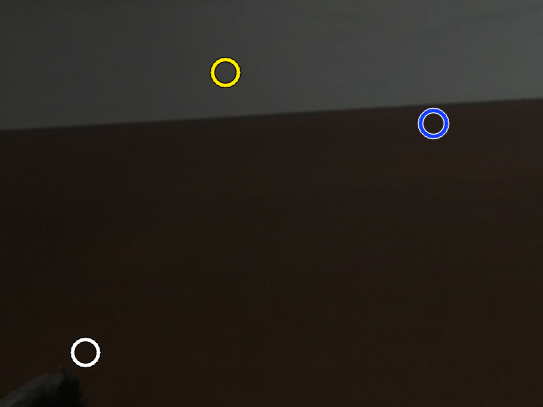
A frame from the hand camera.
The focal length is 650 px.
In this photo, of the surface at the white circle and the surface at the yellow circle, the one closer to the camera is the surface at the white circle.
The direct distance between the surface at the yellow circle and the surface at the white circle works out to 32.5 centimeters.
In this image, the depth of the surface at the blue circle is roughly 56.3 centimeters.
